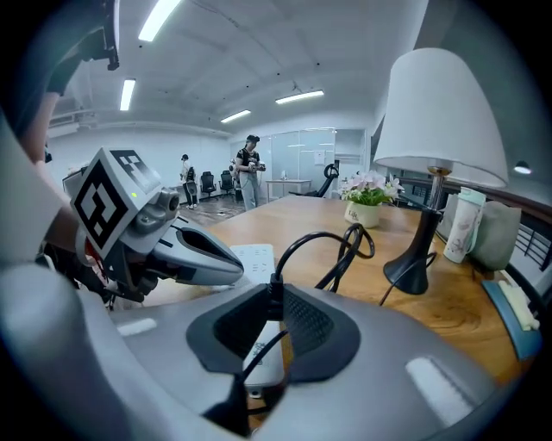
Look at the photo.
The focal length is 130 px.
Please tell me the depth of the surface at (289, 276) as seen from the camera.
=> around 8.3 in
From the camera's point of view, is the surface at (389, 245) or the surface at (292, 316) farther away?
=> the surface at (389, 245)
Of the surface at (373, 219) and the surface at (305, 128), which one is farther from the camera?
=> the surface at (305, 128)
Of the two, the surface at (281, 230) and the surface at (355, 169), which is closest to the camera?
=> the surface at (281, 230)
From the surface at (389, 245), how far is the surface at (305, 128)?
=> around 168.5 in
Distance of the surface at (373, 219) relative to the surface at (355, 169)?
=> around 171.9 in
Estimate how far the surface at (292, 316) lies from the surface at (281, 230) in the physical scene.
=> around 12.3 in
